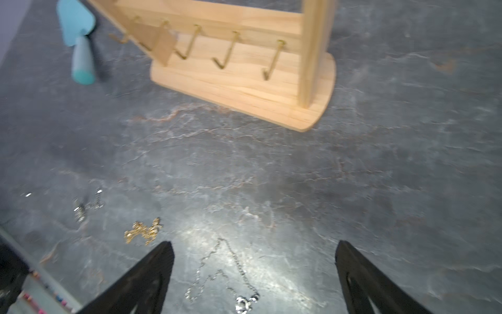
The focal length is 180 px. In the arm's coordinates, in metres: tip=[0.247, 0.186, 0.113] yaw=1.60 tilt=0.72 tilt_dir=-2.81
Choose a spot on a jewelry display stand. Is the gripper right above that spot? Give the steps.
Jewelry display stand: at (250, 60)
Spot straight below the gripper: (276, 223)
Gap right in the picture ≈ -0.026 m
Gap up in the picture ≈ 0.181 m
Picture right, in the arm's axes = (cos(yaw), sin(yaw)) = (cos(1.60), sin(1.60)) = (-0.029, 1.000)
Picture up, in the arm's axes = (-sin(yaw), cos(yaw)) = (-1.000, -0.029)
Move = gap right * picture right + gap up * picture up = -0.026 * (-0.029, 1.000) + 0.181 * (-1.000, -0.029) = (-0.180, -0.031) m
New position = tip + move = (0.247, 0.186) + (-0.180, -0.031) = (0.067, 0.155) m
Length of the move = sqrt((-0.180)^2 + (-0.031)^2) = 0.183 m
Lined up (within 0.02 m)? 0.183 >= 0.02, so no
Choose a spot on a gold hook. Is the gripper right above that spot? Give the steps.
Gold hook: at (267, 73)
Spot straight below the gripper: (276, 223)
Gap right in the picture ≈ -0.004 m
Gap up in the picture ≈ 0.159 m
Picture right, in the arm's axes = (cos(yaw), sin(yaw)) = (cos(1.60), sin(1.60)) = (-0.029, 1.000)
Picture up, in the arm's axes = (-sin(yaw), cos(yaw)) = (-1.000, -0.029)
Move = gap right * picture right + gap up * picture up = -0.004 * (-0.029, 1.000) + 0.159 * (-1.000, -0.029) = (-0.159, -0.009) m
New position = tip + move = (0.247, 0.186) + (-0.159, -0.009) = (0.088, 0.177) m
Length of the move = sqrt((-0.159)^2 + (-0.009)^2) = 0.159 m
Lined up (within 0.02 m)? 0.159 >= 0.02, so no
